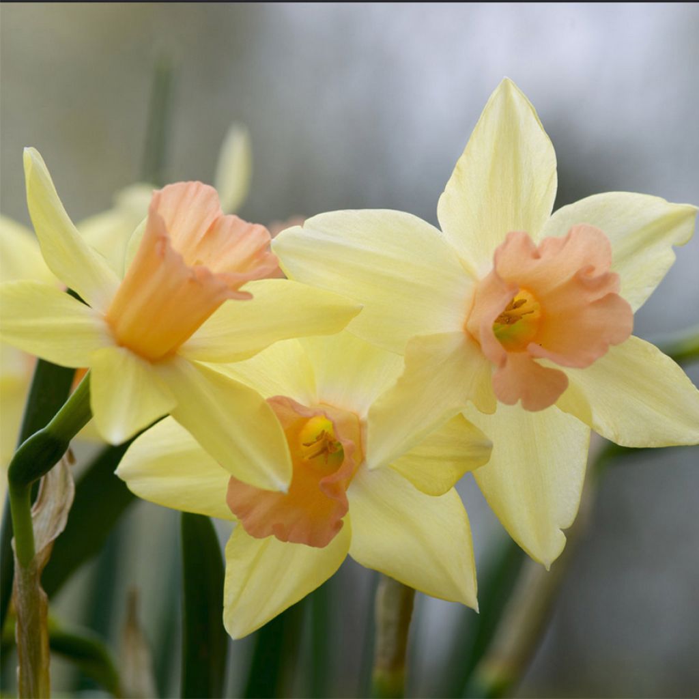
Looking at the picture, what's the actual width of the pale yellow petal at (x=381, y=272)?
The pale yellow petal at (x=381, y=272) measures 2.0 centimeters across.
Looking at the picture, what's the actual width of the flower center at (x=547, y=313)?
The flower center at (x=547, y=313) measures 3.0 centimeters across.
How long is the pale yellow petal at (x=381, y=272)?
The longest side of the pale yellow petal at (x=381, y=272) is approximately 3.1 centimeters.
